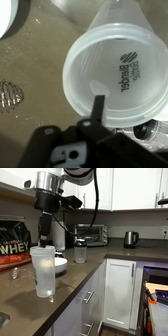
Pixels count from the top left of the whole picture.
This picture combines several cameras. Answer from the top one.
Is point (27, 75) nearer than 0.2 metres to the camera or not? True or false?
False

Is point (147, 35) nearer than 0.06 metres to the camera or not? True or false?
False

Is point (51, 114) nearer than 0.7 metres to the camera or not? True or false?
True

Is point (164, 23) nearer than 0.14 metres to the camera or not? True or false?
False

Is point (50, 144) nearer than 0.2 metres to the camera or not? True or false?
True

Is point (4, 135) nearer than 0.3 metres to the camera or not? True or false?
False

